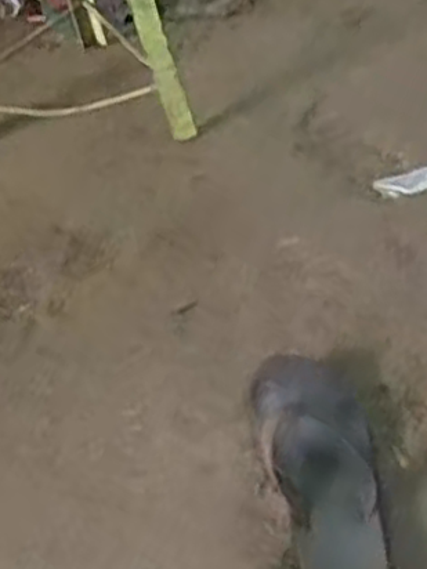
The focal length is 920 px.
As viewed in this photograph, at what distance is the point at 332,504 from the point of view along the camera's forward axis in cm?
90.3

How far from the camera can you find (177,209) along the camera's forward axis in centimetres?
129.8

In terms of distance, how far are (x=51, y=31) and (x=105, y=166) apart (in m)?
0.537

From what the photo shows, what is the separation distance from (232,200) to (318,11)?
78.9 centimetres

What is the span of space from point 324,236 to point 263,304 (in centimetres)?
13.4

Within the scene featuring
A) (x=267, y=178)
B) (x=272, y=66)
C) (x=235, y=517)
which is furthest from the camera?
(x=272, y=66)

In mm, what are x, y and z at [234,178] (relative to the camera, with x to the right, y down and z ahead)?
(29, -150, 1305)

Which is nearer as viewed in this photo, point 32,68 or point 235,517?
point 235,517

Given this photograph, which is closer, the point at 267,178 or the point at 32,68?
the point at 267,178

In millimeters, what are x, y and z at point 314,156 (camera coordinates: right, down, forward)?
(142, -181, 1303)

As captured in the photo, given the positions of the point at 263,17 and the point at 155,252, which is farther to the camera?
the point at 263,17

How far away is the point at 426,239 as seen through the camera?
119.5cm

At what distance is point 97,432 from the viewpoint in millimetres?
1036

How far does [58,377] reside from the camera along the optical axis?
3.634 ft

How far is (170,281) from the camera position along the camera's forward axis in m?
1.193

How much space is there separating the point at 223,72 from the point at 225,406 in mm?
847

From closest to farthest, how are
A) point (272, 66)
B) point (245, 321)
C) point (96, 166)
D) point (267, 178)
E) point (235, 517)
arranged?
point (235, 517) → point (245, 321) → point (267, 178) → point (96, 166) → point (272, 66)

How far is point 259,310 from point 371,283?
13.9cm

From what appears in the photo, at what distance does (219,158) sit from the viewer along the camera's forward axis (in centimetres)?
136.8

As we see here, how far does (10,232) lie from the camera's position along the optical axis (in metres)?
1.327

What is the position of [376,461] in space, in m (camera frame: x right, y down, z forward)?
(0.157, 0.169, 0.925)

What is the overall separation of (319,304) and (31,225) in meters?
0.446

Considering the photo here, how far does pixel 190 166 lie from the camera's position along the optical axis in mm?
1389
